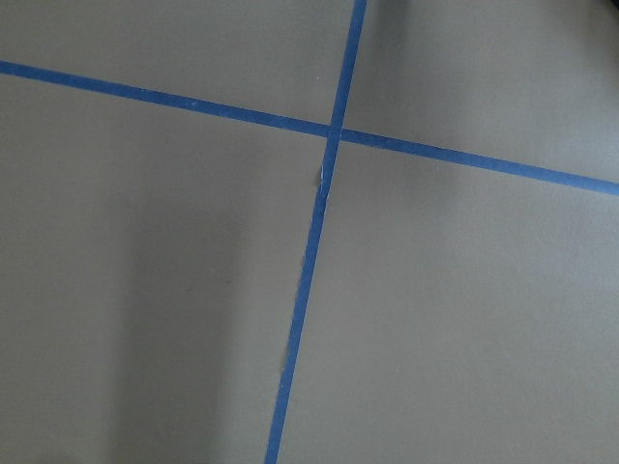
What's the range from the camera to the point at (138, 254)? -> 14.4 in
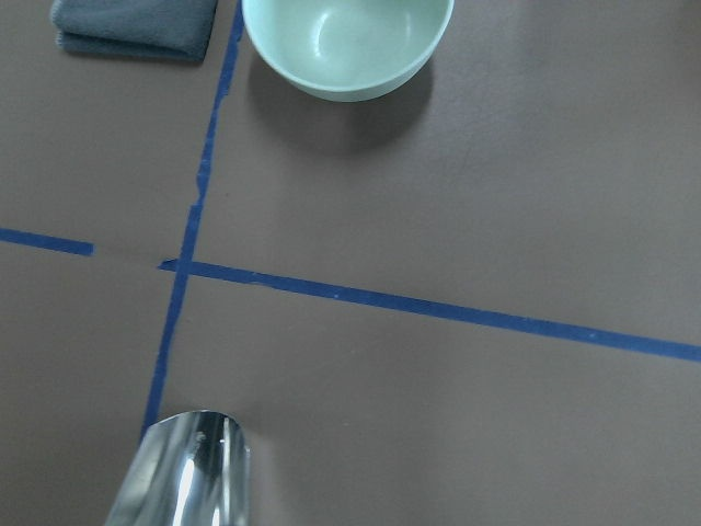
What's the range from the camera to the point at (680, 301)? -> 12.9 in
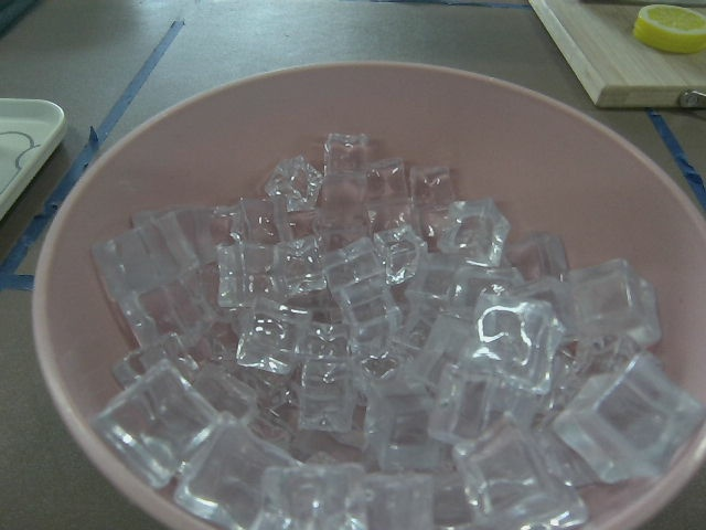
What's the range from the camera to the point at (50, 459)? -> 8.0 in
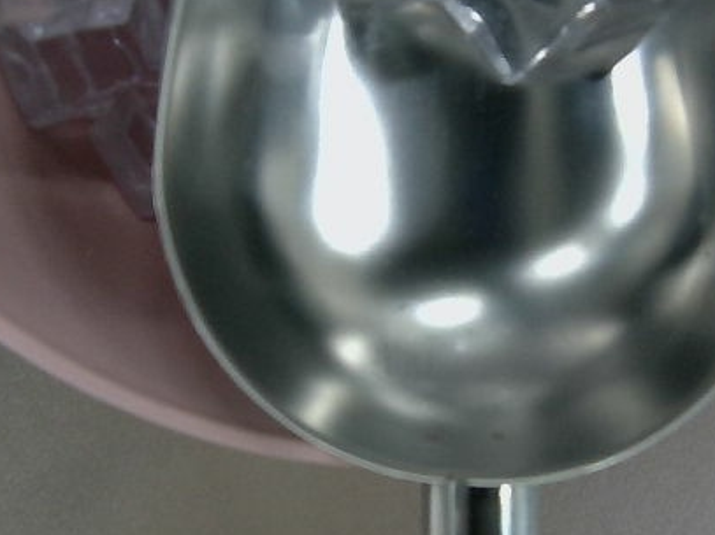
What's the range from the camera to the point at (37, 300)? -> 5.4 in
